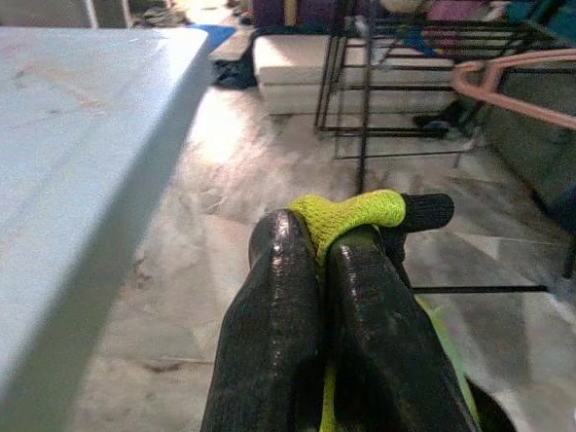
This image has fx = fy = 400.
**please estimate depth for the spot at 547,429
Report lengths in inches.**
30.7 in.

**What distance separates the spot at 547,429 from the spot at 139,361? Report lengths in inches.**
32.9 in.

**Please report the distance between the lens and the spot at 130,178. Report lengths in inches.**
7.5 in.

**Would you say the spot at 139,361 is behind the spot at 327,233, depth-wise, from the camera's view? Reply YES or NO.**
YES.

**Of the two, the spot at 111,160 and the spot at 195,247, which is closest to the camera?**
The spot at 111,160.

